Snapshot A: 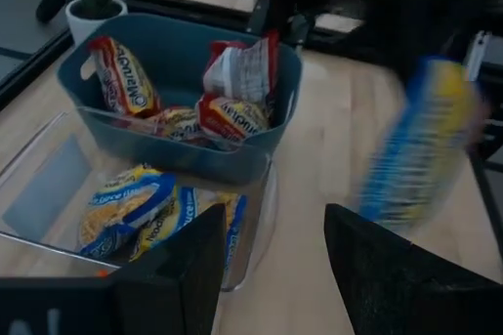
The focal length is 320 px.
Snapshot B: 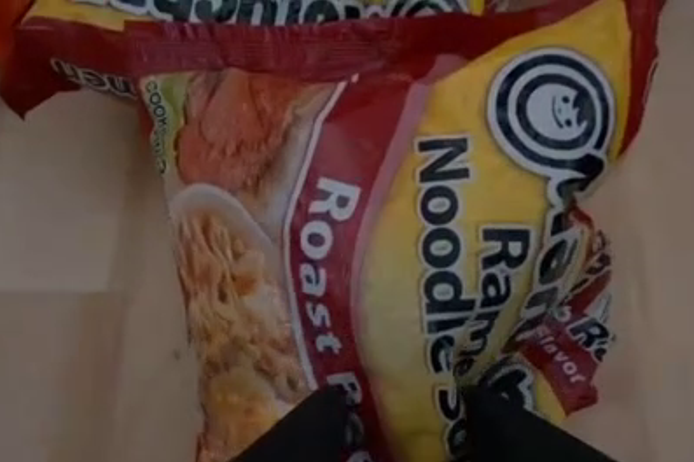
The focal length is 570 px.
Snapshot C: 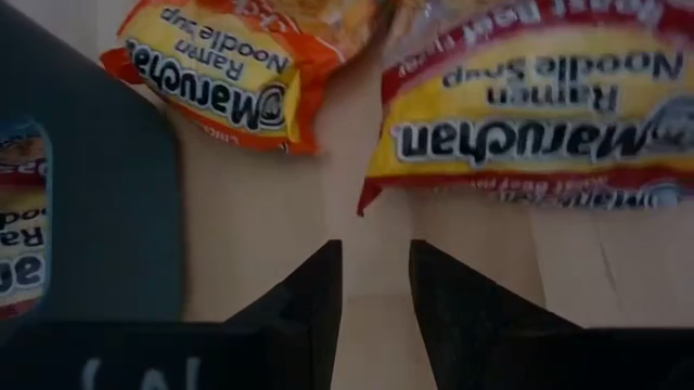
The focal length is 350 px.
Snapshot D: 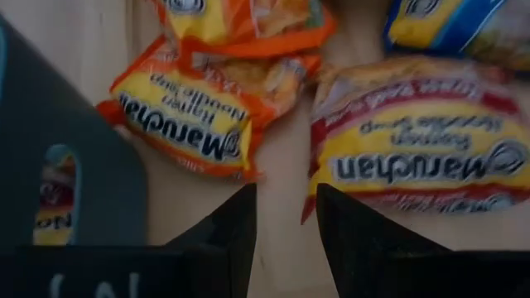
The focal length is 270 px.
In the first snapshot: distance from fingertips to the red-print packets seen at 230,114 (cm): 28.7
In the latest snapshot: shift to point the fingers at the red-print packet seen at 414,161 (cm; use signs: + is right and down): [+6.4, -0.4]
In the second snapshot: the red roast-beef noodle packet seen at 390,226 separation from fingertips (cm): 3.9
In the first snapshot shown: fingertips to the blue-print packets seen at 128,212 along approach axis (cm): 14.3
